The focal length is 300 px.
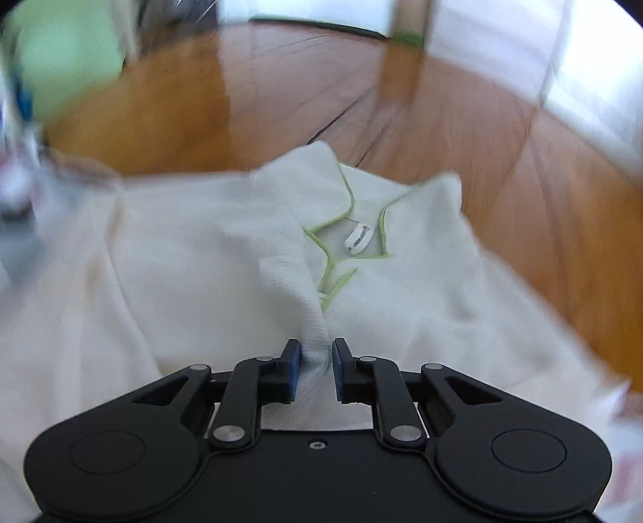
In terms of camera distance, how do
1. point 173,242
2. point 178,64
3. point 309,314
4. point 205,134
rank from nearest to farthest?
1. point 309,314
2. point 173,242
3. point 205,134
4. point 178,64

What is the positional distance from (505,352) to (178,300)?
25.1 cm

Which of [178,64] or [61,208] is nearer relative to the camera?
[61,208]

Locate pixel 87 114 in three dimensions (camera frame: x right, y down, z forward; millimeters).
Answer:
(-509, -364, 450)

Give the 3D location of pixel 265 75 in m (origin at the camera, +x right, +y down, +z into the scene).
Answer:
(-0.099, -0.413, 0.509)

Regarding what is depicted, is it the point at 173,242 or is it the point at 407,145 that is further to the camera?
the point at 407,145

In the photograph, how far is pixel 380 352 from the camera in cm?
16.0

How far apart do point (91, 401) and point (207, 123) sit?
391 millimetres

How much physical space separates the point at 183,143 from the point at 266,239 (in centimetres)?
25.5

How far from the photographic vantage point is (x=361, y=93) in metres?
0.468

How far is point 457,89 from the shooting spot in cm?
56.8

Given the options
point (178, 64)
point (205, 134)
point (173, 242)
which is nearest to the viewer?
point (173, 242)

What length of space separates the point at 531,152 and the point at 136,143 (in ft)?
2.260

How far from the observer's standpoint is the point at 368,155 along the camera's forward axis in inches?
13.63

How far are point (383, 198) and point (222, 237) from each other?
151mm

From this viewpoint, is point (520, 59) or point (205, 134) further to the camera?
point (520, 59)

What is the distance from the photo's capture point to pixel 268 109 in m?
0.410

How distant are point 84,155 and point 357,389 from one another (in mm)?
517

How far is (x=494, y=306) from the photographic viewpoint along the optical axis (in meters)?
0.215

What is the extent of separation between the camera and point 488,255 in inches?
10.45

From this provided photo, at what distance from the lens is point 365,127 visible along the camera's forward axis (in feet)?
1.280

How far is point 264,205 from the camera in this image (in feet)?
0.830

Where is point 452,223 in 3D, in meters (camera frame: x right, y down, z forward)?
(0.119, -0.045, 0.236)
